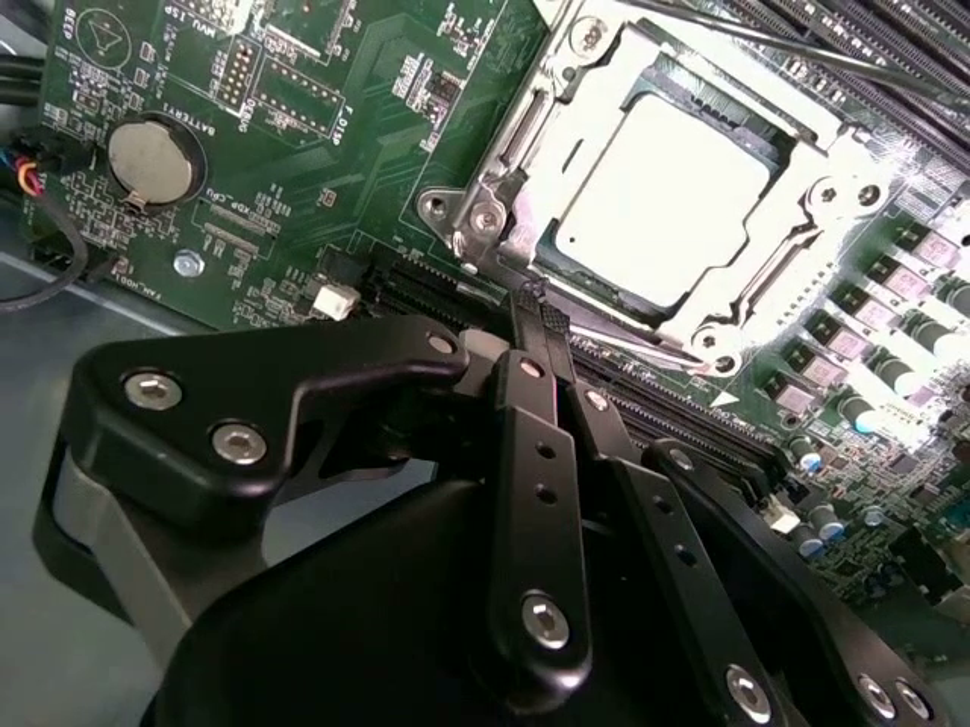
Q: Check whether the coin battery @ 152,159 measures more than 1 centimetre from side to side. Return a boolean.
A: True
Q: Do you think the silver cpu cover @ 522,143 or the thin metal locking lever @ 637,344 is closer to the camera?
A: silver cpu cover
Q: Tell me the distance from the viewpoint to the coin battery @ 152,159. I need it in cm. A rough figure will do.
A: 14
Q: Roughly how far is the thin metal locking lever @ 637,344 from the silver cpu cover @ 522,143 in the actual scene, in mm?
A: 65
